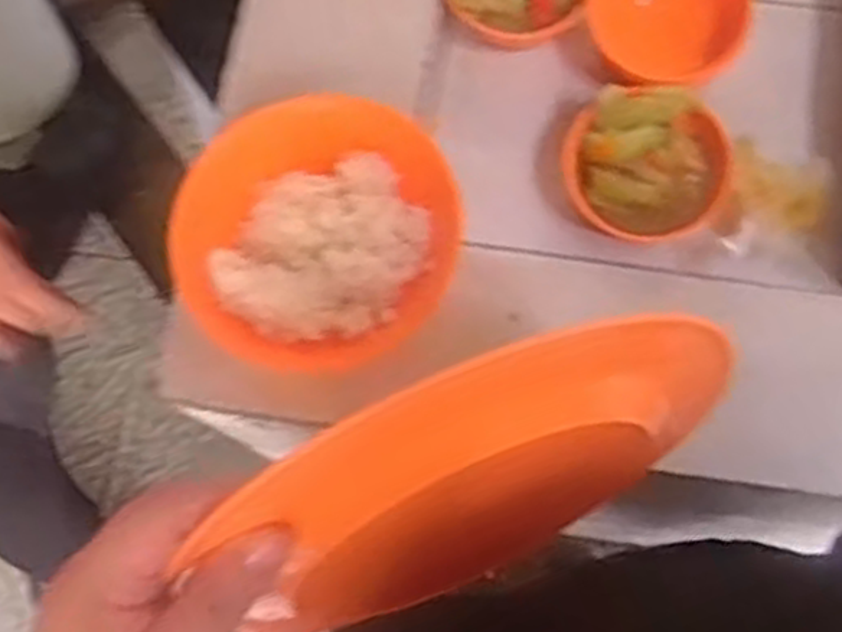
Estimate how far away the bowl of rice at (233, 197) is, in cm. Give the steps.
Edge pixels: (167, 232), (463, 232)
Actual span ≈ 18.1 cm
Span in the image = 463 - 167 = 296 px
Focal length ≈ 1030 px
Distance from the camera = focal length × actual span / span in the image = 1030 × 18.1 / 296 = 63.0 cm
